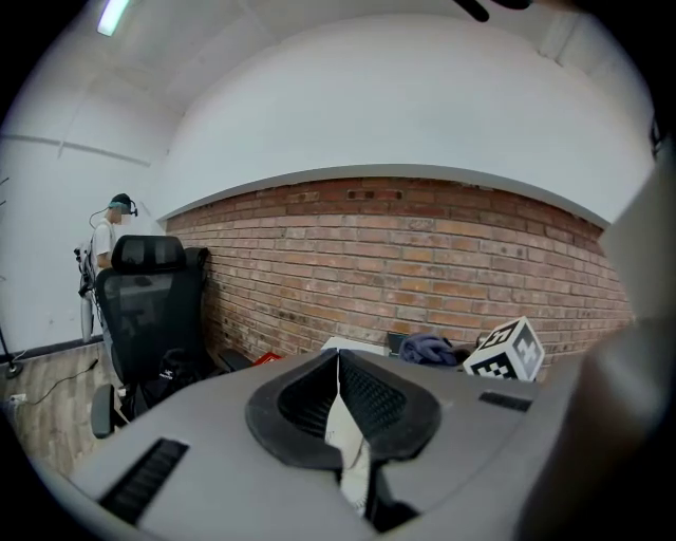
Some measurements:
**quick check: point (345, 375) or point (431, 341) closer to cam?**
Point (345, 375)

**In this picture, how far from the camera is point (467, 257)? (Unit: millimetres)**
510 mm

**Tell me how far into the scene point (362, 387) sits, measured from the camera. (Unit: millimetres)**
80 mm

**Checking: how far is point (448, 216) from my camera right now? (Unit: millimetres)**
527 mm

**Work out how far point (448, 216) is from point (467, 257). (Unit: millimetres)**
175 mm

**Estimate depth: point (415, 244). (Unit: millimetres)**
575 mm

**How far does the camera sit from point (288, 309)? (Unit: millimetres)**
778 mm

